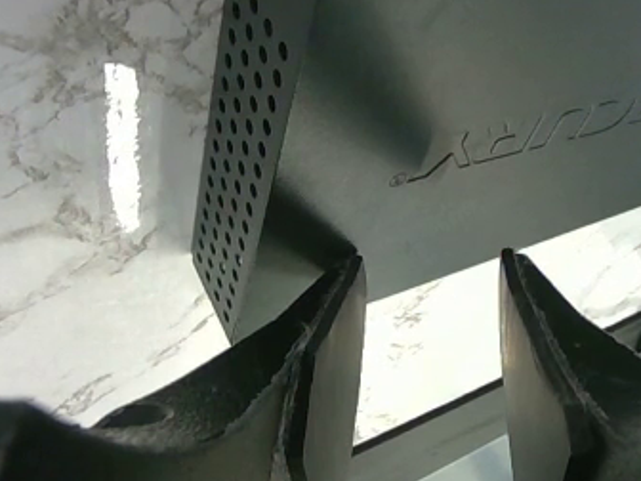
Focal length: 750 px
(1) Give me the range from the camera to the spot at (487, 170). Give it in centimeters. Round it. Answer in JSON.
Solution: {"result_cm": 15}
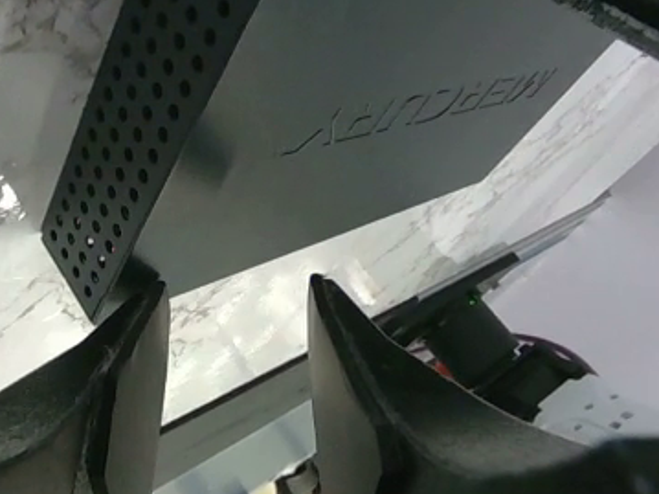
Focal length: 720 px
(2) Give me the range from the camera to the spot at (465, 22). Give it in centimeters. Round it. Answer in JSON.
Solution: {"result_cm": 14}
